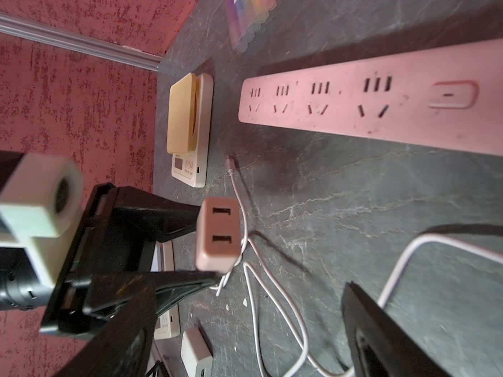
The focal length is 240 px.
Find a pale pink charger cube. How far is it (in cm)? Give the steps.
Pixel: (218, 233)
Opposite edges: (196, 235), (242, 237)
Size in pixels = √((242 - 196)² + (237 - 235)²) = 46 px
True size ≈ 2.9 cm
Depth = focal length × true size / size in pixels = 240 × 2.9 / 46 = 15.1 cm
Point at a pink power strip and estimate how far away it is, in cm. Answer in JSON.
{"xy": [390, 108], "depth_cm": 13.4}
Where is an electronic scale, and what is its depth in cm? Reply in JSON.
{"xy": [191, 127], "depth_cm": 38.9}
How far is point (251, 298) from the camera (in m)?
0.274
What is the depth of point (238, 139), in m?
0.323
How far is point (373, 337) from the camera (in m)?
0.068
